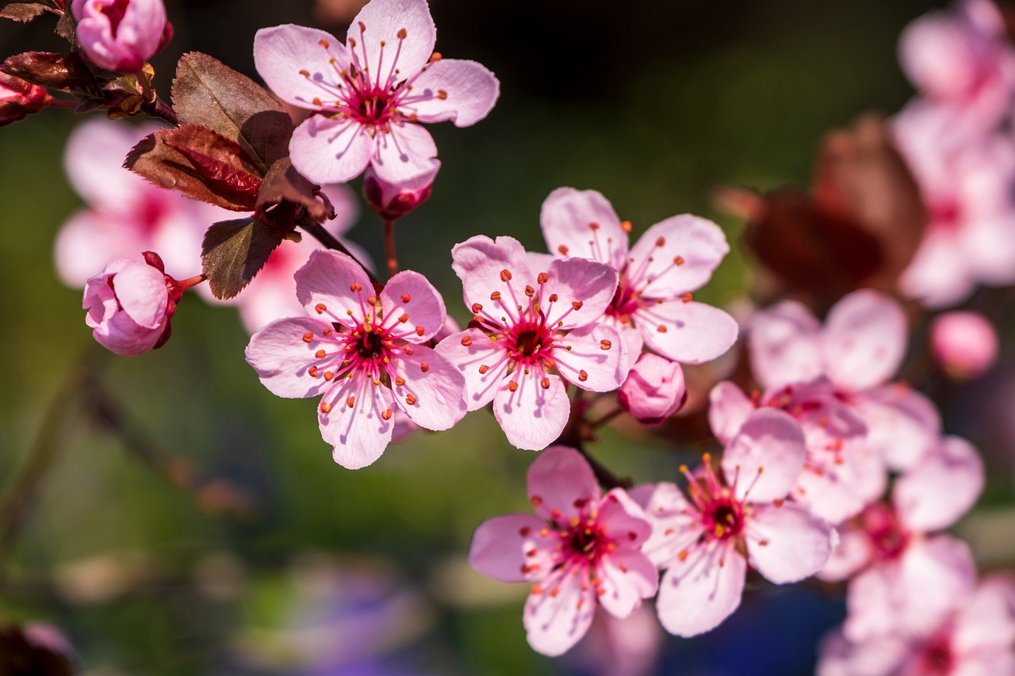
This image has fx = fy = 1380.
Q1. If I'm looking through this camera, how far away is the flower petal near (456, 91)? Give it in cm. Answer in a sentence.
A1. In camera coordinates, the flower petal near (456, 91) has a depth of 13.8 centimeters.

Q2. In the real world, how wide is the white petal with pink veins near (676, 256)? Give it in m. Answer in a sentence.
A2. The true width of the white petal with pink veins near (676, 256) is 0.008 meters.

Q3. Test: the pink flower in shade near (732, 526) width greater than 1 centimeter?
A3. Yes

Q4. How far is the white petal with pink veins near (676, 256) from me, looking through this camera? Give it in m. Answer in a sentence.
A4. The white petal with pink veins near (676, 256) has a depth from the camera of 0.149 meters.

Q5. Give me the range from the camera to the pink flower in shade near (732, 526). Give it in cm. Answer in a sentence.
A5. The depth of the pink flower in shade near (732, 526) is 14.6 centimeters.

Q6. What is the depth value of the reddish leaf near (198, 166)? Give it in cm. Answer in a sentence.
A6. From where the picture was taken, the reddish leaf near (198, 166) is about 13.0 centimeters away.

